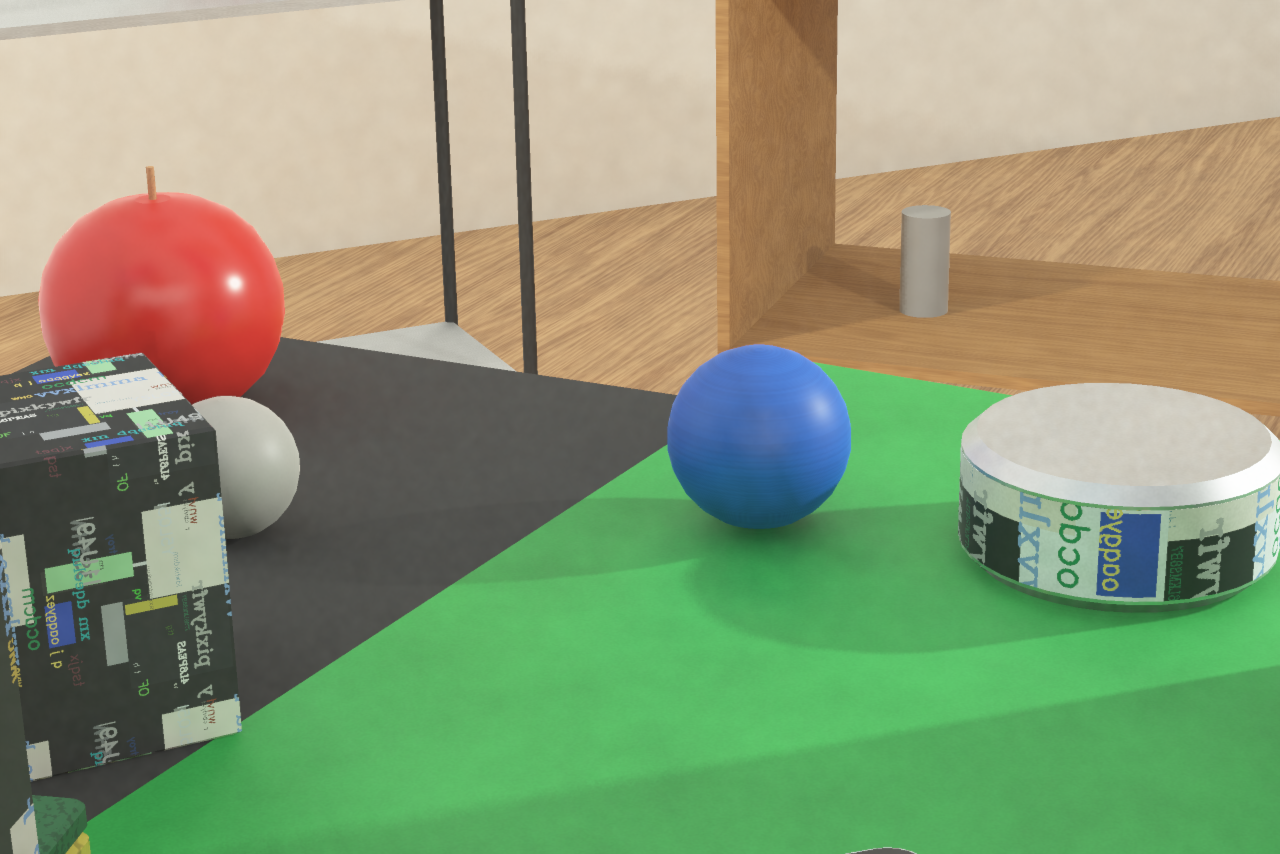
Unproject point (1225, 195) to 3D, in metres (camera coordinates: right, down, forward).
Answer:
(0.817, -0.323, 3.284)

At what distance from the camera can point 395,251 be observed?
309.6cm

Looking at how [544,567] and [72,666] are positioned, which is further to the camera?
[544,567]

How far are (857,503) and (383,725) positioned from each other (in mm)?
179

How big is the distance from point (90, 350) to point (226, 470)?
0.102 meters

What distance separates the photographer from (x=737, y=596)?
616mm

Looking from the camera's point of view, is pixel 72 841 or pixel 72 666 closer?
pixel 72 841

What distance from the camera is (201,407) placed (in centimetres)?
64.5

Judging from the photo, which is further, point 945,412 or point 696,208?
point 696,208

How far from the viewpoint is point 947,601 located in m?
0.611

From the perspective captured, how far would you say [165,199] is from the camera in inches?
28.76

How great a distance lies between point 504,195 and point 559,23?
0.242 m

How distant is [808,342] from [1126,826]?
124.6 cm

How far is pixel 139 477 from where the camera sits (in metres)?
0.518

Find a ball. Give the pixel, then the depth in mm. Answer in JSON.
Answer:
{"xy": [759, 436], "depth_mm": 627}

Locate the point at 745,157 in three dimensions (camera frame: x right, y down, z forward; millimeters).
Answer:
(77, -197, 1717)

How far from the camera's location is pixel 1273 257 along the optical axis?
9.850ft

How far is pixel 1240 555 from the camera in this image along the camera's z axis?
23.65 inches
